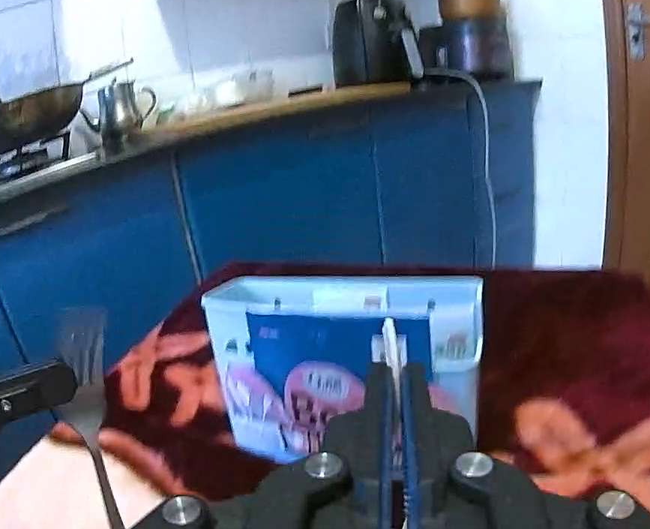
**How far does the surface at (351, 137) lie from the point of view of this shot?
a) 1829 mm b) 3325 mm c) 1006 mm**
c

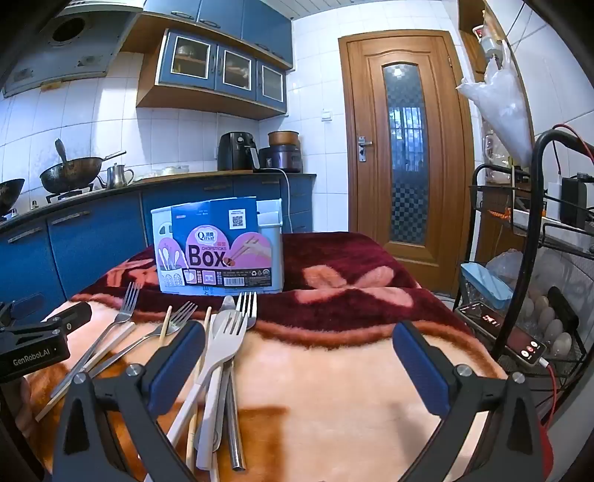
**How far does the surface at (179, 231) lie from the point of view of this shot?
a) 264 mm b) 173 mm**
a

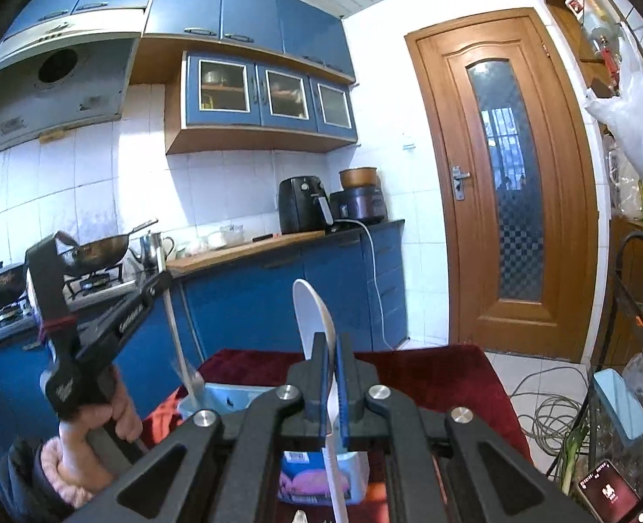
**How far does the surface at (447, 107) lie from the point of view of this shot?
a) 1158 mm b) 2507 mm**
a

